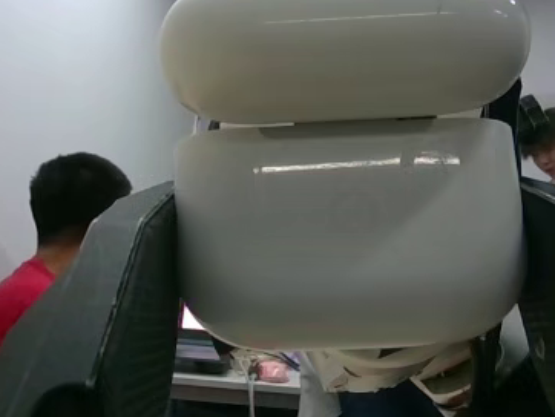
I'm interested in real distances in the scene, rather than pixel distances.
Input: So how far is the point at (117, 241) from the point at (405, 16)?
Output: Roughly 4.9 cm
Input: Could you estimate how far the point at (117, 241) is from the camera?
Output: Roughly 8.0 cm
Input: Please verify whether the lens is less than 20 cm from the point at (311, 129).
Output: Yes
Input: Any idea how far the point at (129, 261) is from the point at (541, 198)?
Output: Roughly 5.9 cm
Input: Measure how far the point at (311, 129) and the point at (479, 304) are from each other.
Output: Roughly 3.5 cm
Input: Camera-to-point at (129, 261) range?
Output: Roughly 7.5 cm
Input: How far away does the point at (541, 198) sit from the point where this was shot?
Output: Roughly 8.9 cm
